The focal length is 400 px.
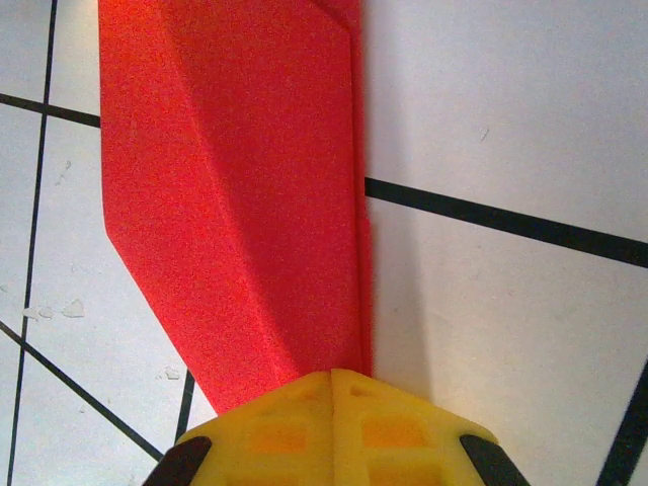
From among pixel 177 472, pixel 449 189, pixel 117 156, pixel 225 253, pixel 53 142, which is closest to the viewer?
pixel 177 472

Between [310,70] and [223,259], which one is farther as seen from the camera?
[223,259]

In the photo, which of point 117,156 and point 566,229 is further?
point 117,156

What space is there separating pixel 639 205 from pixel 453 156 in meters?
0.032

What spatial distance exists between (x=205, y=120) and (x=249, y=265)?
3.7 cm

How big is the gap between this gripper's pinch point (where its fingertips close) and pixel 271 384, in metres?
0.017

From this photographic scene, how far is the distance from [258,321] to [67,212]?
101 mm

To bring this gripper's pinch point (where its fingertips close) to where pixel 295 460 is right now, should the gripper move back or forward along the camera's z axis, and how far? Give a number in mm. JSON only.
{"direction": "back", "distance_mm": 35}

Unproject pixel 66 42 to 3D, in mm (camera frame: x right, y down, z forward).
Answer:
(-94, -75, 145)

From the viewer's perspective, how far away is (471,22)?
0.250ft

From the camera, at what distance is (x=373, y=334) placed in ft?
0.294

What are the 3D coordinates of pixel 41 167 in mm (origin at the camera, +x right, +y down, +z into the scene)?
(-113, -32, 158)

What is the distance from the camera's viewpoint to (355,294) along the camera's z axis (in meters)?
0.087

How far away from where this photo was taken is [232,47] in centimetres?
8.9

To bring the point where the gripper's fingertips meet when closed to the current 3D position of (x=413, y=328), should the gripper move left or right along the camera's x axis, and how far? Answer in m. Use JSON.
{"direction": "right", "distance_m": 0.017}

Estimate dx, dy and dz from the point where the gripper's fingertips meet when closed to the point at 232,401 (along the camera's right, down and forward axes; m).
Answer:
(-0.027, 0.008, 0.016)

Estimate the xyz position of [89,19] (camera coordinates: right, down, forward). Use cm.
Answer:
(-8.1, -7.9, 13.7)

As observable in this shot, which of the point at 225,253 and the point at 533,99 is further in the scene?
the point at 225,253

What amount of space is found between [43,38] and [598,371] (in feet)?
0.669

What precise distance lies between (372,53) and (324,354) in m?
0.067

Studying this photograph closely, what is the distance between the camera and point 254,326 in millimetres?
101

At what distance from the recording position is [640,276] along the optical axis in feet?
0.214

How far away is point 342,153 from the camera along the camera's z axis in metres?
0.085

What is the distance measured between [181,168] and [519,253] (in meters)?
0.088

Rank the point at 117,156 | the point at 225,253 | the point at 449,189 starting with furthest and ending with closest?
the point at 117,156, the point at 225,253, the point at 449,189

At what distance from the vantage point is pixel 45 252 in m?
0.160

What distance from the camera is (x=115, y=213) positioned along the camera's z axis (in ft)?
0.426
